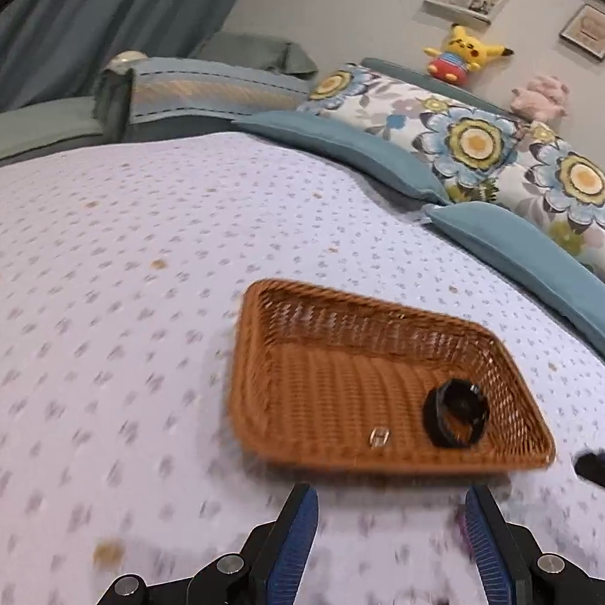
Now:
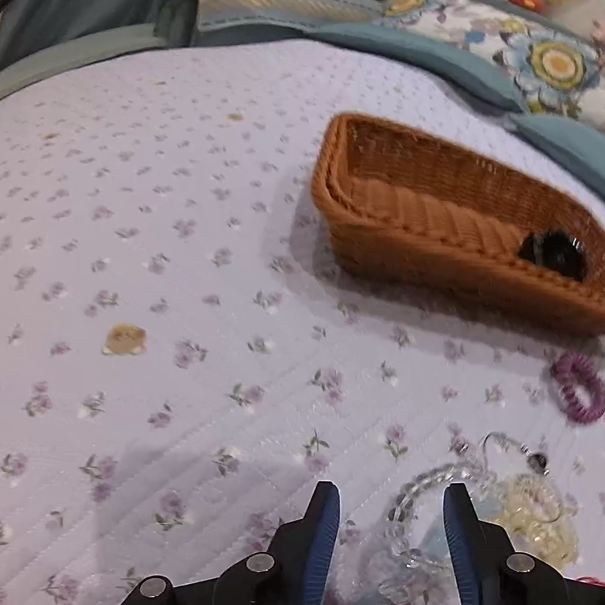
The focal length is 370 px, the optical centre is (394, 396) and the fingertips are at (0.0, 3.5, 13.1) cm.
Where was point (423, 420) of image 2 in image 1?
[341, 596]
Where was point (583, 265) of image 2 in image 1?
[485, 409]
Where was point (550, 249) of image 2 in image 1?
[453, 397]
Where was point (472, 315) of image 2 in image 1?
[382, 482]
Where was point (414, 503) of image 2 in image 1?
out of view
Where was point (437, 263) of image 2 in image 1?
[342, 466]
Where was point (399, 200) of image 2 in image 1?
[311, 371]
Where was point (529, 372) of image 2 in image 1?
[434, 525]
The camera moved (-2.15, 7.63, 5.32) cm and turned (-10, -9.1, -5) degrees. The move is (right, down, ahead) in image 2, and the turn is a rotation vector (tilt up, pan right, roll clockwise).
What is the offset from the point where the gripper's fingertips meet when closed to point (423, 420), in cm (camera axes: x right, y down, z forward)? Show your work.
Match in image 1: (341, 596)
Lens distortion: too large to triangulate
Depth ≈ 18.6 cm
Right of the camera = (x - centre x) * depth / focal length = (423 - 394) * 18.6 / 370 = 1.5 cm
Down from the camera = (y - centre y) * depth / focal length = (420 - 396) * 18.6 / 370 = 1.2 cm
Offset = (right, down, depth) - fingertips = (1.5, 1.2, 18.6) - (0.0, 3.5, 13.1) = (1.5, -2.3, 5.5) cm
Is that point where the fingertips would close? no
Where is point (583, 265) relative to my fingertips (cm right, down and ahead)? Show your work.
Match in image 1: (485, 409)
Lens distortion: too large to triangulate
Depth ≈ 27.4 cm
Right of the camera ≈ 16.3 cm
Down from the camera ≈ -11.3 cm
Offset = (right, down, depth) - fingertips = (16.3, -11.3, 27.4) - (0.0, 3.5, 13.1) = (16.3, -14.8, 14.3) cm
Is that point where the fingertips would close? no
